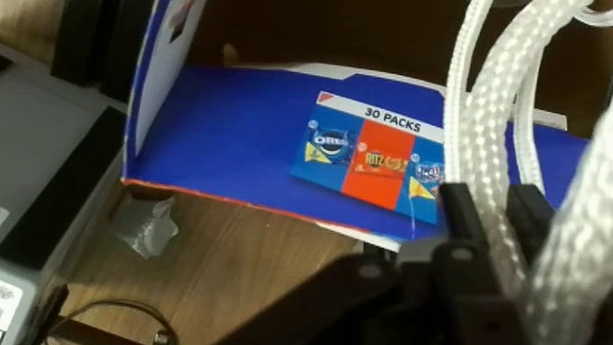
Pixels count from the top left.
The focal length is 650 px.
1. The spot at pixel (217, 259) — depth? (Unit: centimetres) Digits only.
64.2
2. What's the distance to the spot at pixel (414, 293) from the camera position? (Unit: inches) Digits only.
4.8
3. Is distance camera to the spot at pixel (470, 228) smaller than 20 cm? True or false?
True
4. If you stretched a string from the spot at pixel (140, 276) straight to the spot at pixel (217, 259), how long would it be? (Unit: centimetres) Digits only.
8.2
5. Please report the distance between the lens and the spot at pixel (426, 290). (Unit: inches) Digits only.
4.7
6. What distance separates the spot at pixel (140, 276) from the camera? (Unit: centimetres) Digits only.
66.2
